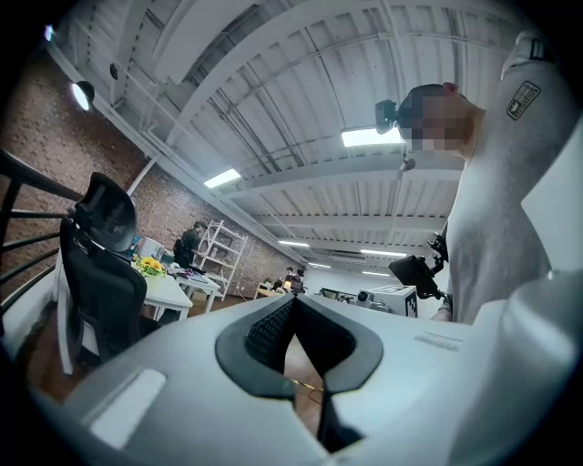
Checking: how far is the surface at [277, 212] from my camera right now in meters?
about 4.36 m
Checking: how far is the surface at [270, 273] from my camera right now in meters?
about 5.96 m
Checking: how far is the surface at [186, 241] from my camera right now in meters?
about 2.07 m
